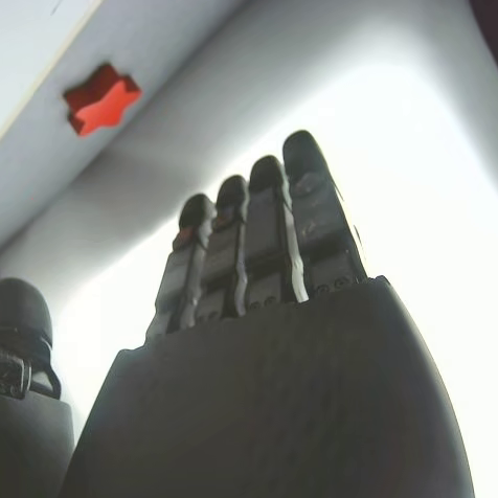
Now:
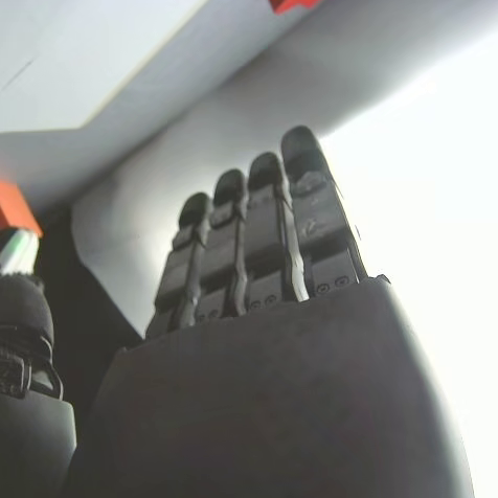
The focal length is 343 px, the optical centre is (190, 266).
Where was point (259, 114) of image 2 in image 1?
[111, 205]
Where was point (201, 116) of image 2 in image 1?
[60, 210]
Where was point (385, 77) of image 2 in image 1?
[203, 169]
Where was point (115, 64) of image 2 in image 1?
out of view
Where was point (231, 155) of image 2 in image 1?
[95, 242]
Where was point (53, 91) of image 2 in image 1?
out of view
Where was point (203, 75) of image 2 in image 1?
[44, 182]
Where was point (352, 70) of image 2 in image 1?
[176, 165]
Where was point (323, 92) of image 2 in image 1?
[158, 184]
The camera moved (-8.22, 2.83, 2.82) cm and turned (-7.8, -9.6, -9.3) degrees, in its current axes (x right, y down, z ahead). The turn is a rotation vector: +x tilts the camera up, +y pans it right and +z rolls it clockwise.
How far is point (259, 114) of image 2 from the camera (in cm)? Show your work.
Same point in image 1: (111, 205)
Lens distortion: small
Without the rotation = (111, 205) rotated by (7.8, 9.6, 9.3) degrees = (183, 150)
Disparity in x = 183 - 259 = -76 px
Pixels from centre = 183 - 190 = -7 px
Depth = (focal length · move right - pixels from centre · move ahead) / disparity = (343 · (-8.22) - (-7) · 2.82) / (-76) = (-2819.46 - (-19.74)) / (-76) = -2799.72 / (-76) = 36.8 cm
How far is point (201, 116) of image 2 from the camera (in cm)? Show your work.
Same point in image 1: (60, 210)
Lens distortion: small
Without the rotation = (60, 210) rotated by (7.8, 9.6, 9.3) degrees = (133, 149)
Disparity in x = 133 - 201 = -68 px
Pixels from centre = 133 - 190 = -57 px
Depth = (focal length · move right - pixels from centre · move ahead) / disparity = (343 · (-8.22) - (-57) · 2.82) / (-68) = (-2819.46 - (-160.74)) / (-68) = -2658.72 / (-68) = 39.1 cm
